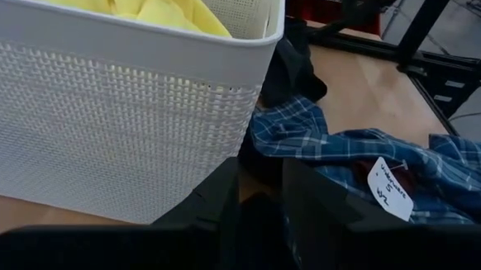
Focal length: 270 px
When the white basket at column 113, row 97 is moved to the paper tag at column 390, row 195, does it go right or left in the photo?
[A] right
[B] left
[A] right
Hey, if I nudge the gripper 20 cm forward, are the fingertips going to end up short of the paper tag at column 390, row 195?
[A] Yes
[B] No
[B] No
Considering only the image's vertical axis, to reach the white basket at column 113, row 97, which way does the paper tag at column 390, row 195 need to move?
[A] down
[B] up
[B] up
